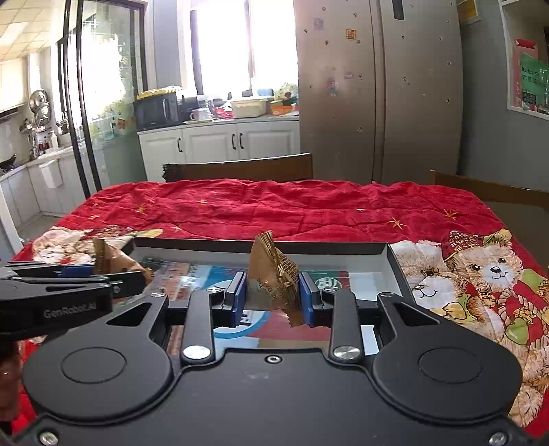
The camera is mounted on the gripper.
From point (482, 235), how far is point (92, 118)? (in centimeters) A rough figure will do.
About 222cm

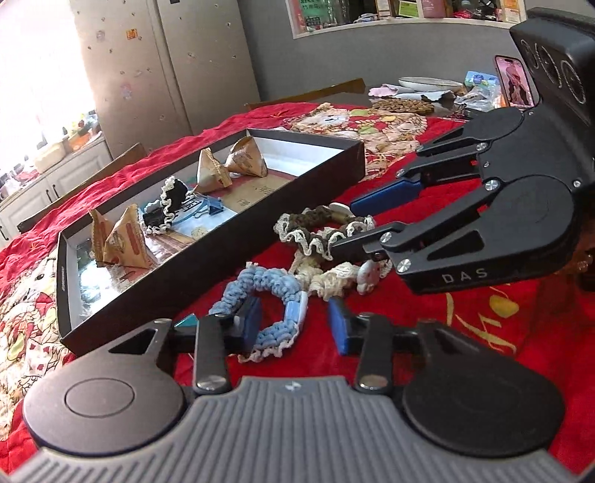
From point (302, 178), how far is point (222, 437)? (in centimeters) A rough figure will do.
About 20cm

